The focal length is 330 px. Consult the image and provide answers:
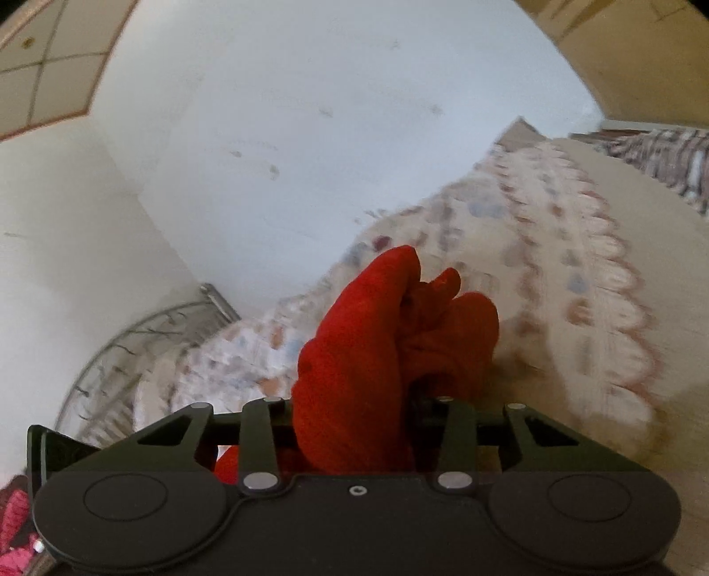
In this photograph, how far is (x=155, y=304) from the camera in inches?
67.14

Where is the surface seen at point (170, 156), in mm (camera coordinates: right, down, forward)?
(-1131, -894, 1626)

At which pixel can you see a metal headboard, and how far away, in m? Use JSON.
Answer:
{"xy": [133, 345], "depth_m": 1.477}

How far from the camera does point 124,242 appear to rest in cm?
169.2

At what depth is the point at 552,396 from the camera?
202 mm

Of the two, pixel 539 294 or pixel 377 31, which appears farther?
pixel 377 31

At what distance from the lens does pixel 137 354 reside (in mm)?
1475

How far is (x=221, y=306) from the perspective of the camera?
2013mm

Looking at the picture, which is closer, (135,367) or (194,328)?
(135,367)

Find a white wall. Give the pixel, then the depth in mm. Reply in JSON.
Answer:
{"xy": [266, 155], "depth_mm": 1461}

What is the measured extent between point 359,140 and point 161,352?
1.487 meters

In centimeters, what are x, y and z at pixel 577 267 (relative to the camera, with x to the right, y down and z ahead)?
(22.0, -3.8, 27.9)

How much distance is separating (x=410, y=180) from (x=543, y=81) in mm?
727

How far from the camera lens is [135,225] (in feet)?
5.895

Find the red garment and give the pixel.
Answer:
(376, 345)

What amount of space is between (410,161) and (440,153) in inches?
5.23

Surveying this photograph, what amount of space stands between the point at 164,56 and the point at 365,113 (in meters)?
1.354

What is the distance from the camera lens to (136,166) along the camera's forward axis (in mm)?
1749

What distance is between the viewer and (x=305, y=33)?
1.091 metres

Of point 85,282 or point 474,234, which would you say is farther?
point 85,282
